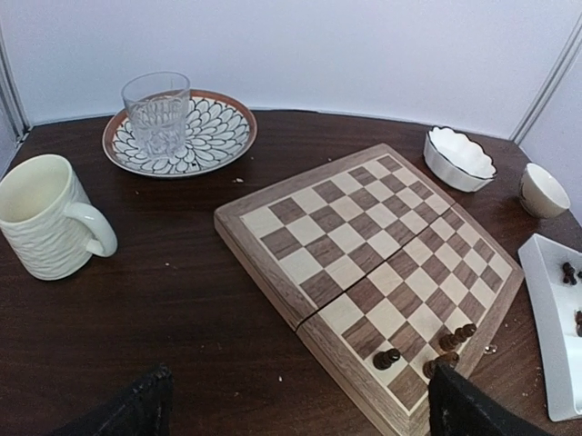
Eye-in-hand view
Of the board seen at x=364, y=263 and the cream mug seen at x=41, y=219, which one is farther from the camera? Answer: the board
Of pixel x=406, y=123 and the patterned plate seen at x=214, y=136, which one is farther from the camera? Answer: pixel x=406, y=123
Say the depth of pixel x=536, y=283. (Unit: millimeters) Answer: roughly 330 mm
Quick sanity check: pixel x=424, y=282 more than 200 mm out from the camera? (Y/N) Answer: Y
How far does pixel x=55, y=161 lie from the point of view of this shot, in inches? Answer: roughly 9 in
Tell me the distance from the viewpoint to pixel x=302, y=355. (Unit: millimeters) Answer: roughly 252 mm
